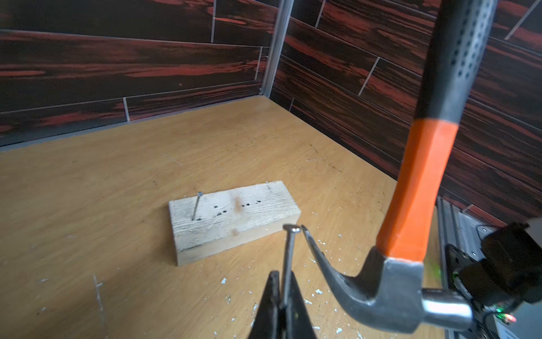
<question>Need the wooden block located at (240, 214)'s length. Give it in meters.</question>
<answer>about 0.197 metres</answer>
